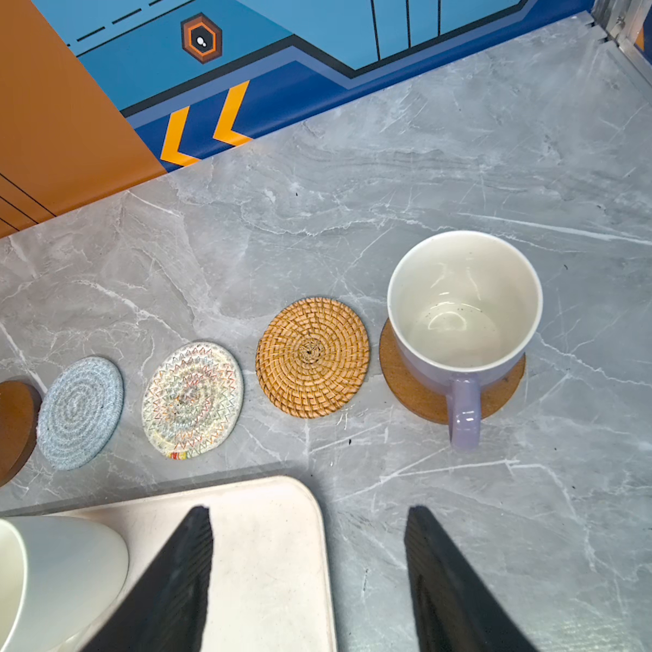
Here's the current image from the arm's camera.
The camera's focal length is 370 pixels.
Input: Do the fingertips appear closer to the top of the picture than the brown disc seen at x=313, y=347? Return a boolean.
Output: False
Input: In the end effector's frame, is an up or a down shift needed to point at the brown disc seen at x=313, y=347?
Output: down
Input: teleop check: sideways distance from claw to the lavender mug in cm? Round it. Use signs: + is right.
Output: +12
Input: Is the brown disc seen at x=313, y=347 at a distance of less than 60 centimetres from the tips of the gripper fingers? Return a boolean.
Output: True
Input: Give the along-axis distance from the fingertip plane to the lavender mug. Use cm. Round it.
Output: 19
